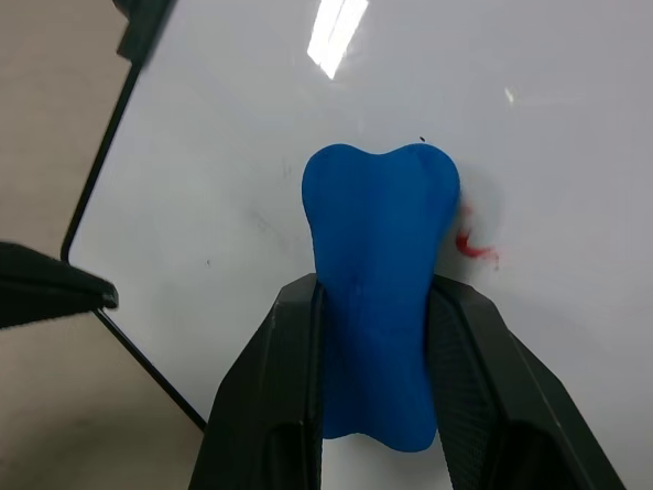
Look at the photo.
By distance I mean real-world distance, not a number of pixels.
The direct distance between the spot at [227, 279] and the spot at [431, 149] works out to 7.2 centimetres.
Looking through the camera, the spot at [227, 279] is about 12.8 centimetres away.
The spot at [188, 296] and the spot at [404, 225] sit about 8.0 centimetres from each other.
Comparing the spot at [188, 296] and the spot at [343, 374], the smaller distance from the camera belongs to the spot at [343, 374].
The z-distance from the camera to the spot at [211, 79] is 11.7 centimetres.
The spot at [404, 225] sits 8.4 centimetres from the camera.
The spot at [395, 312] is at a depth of 8.6 centimetres.
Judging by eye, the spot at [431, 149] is 8.4 centimetres from the camera.
